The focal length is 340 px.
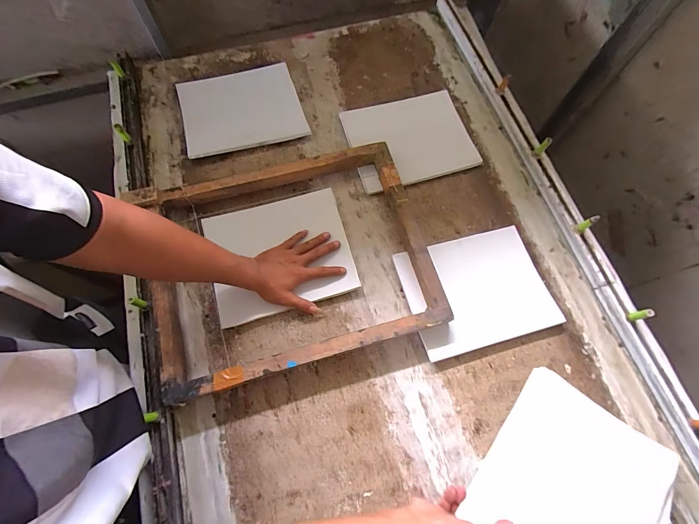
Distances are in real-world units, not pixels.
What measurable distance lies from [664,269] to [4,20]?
5.902 ft

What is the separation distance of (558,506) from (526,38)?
1.26 metres

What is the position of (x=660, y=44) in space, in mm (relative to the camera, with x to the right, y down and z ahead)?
(713, -499, 776)

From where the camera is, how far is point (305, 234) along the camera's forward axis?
673 millimetres

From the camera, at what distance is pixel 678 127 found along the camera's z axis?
2.610ft

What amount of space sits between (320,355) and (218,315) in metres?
0.21

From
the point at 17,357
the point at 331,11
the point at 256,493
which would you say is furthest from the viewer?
the point at 331,11

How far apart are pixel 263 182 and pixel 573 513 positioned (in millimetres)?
748

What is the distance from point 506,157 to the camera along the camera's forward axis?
30.02 inches

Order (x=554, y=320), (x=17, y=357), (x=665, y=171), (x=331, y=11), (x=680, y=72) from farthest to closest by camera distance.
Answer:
(x=331, y=11) > (x=665, y=171) > (x=680, y=72) > (x=554, y=320) > (x=17, y=357)

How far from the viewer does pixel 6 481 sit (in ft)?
0.82

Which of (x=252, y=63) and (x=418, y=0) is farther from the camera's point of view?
(x=418, y=0)

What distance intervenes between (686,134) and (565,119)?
351 mm

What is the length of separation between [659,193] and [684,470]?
652 millimetres

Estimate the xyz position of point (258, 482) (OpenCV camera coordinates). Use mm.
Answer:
(-144, 349, 537)

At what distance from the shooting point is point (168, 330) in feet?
1.90

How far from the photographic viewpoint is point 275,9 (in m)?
1.03

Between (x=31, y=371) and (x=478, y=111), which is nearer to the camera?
(x=31, y=371)

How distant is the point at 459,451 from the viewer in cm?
56.7

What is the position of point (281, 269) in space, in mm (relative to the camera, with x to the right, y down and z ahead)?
(-125, 14, 618)

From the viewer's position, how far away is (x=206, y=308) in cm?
63.4

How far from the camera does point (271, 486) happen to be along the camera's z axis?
53.7cm
